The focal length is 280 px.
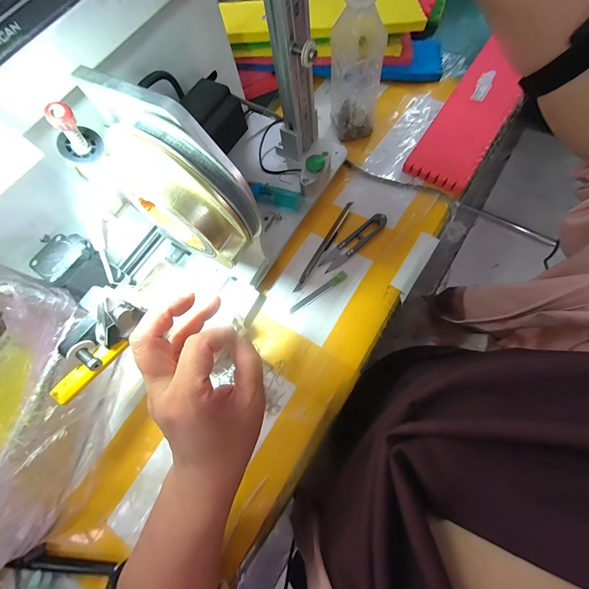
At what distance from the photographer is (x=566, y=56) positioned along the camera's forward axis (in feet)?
0.731

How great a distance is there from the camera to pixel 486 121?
38.1 cm

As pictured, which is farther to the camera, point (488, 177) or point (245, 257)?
point (488, 177)

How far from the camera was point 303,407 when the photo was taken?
29.6 cm

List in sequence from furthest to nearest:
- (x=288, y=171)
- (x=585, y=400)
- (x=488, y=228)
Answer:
(x=488, y=228) > (x=288, y=171) > (x=585, y=400)

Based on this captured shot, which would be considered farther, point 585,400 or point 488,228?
point 488,228

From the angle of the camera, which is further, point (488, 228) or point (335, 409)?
point (488, 228)

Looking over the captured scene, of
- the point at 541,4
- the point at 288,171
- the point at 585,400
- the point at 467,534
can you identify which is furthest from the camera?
the point at 288,171

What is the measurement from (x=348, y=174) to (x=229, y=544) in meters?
0.440

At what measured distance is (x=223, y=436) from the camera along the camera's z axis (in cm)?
16.5

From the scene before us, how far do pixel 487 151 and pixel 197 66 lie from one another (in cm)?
37.6

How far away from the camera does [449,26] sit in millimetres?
467

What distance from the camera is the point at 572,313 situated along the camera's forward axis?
230mm

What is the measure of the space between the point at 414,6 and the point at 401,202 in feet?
1.010

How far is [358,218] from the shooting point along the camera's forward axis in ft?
1.181

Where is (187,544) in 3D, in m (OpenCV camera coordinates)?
(-0.066, 0.156, 0.175)

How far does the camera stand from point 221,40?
34.0 cm

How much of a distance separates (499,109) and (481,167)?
0.823 m

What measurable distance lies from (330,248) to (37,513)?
38.6 cm

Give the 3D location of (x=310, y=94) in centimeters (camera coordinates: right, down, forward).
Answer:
(1.9, -23.2, 32.6)

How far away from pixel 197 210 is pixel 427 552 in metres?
0.249

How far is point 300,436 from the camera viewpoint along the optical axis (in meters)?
0.290

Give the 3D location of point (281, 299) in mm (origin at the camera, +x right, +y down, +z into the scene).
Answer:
(-15, 6, 336)
